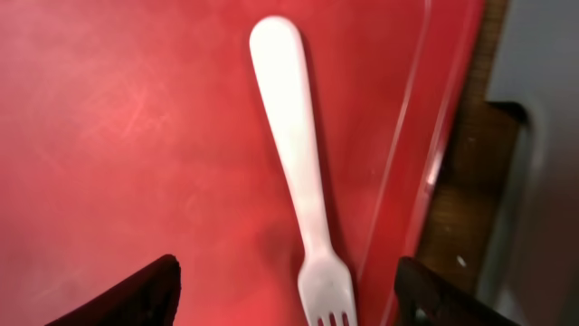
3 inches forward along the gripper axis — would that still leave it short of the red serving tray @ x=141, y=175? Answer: No.
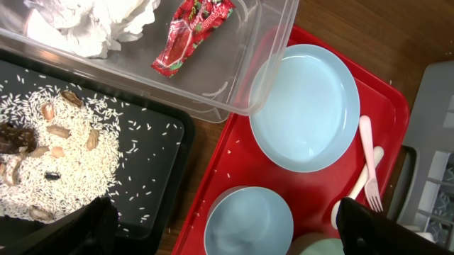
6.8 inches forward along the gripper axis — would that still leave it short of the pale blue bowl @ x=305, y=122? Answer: Yes.
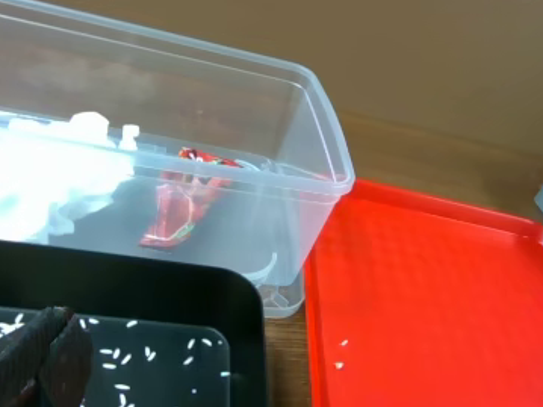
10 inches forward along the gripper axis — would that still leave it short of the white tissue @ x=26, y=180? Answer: No.
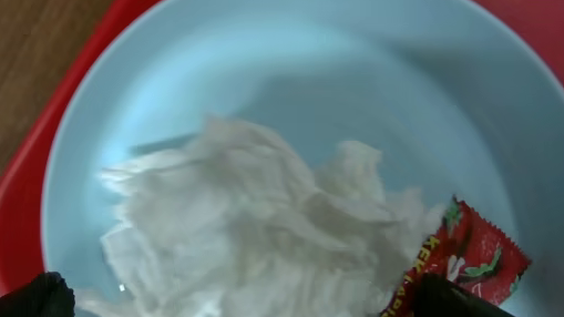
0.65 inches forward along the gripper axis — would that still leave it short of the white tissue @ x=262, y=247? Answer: Yes.
